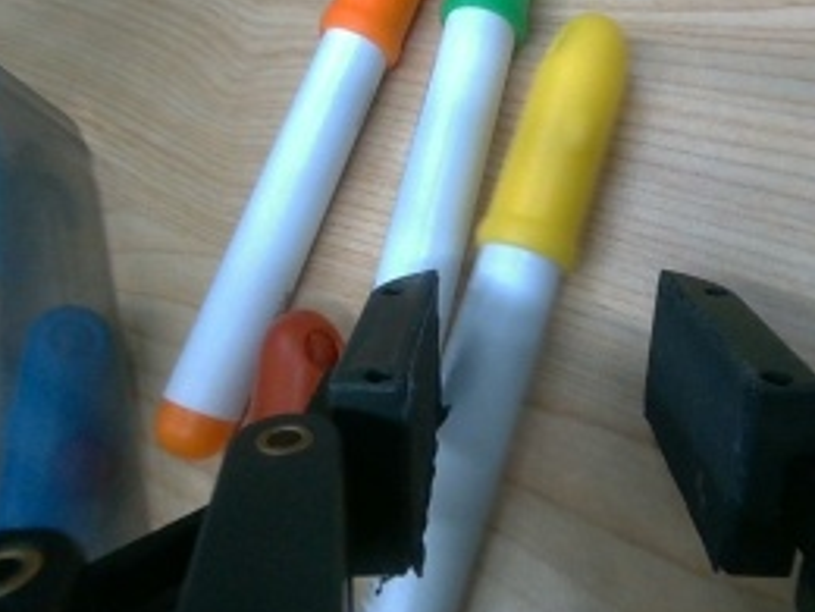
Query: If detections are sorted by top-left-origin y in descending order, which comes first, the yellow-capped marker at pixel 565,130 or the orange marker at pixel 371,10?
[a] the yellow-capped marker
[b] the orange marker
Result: [a] the yellow-capped marker
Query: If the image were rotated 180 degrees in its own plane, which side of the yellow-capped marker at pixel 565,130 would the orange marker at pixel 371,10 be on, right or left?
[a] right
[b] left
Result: [a] right
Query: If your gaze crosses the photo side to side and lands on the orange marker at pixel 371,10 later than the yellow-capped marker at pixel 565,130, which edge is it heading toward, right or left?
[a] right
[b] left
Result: [b] left
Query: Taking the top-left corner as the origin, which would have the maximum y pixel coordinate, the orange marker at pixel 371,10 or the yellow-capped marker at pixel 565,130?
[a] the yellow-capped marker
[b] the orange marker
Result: [a] the yellow-capped marker
